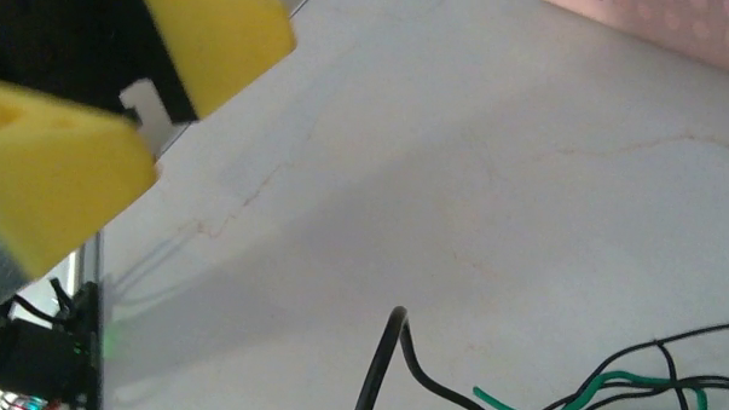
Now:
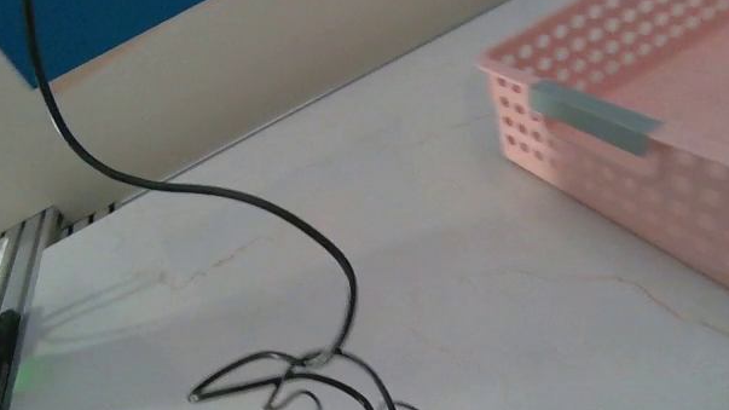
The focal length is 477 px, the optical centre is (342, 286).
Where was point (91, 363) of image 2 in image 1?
[155, 323]
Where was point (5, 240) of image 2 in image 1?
hidden
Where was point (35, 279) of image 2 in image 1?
[103, 248]
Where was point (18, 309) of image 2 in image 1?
[95, 280]
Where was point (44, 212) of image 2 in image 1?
hidden
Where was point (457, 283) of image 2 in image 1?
[486, 181]
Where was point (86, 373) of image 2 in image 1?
[153, 333]
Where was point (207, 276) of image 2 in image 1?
[238, 218]
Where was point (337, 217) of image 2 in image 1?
[354, 124]
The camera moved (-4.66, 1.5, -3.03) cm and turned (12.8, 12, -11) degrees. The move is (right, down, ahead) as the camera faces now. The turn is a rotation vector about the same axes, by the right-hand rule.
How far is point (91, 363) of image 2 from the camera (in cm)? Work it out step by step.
Match in image 1: (155, 323)
Lens distortion: small
Without the rotation = (155, 323) rotated by (-12.8, -12, 11) degrees = (2, 391)
Parallax in x = 2 - 91 = -89 px
Pixels from centre = 2 - 342 = -340 px
Depth = (focal length · move right - pixels from centre · move ahead) / parallax = (477 · (-4.66) - (-340) · (-3.03)) / (-89) = (-2222.82 - 1030.2) / (-89) = -3253.02 / (-89) = 36.6 cm
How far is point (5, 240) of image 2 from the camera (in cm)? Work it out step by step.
Match in image 1: hidden, so can't triangulate
Estimated depth ≈ 59.4 cm
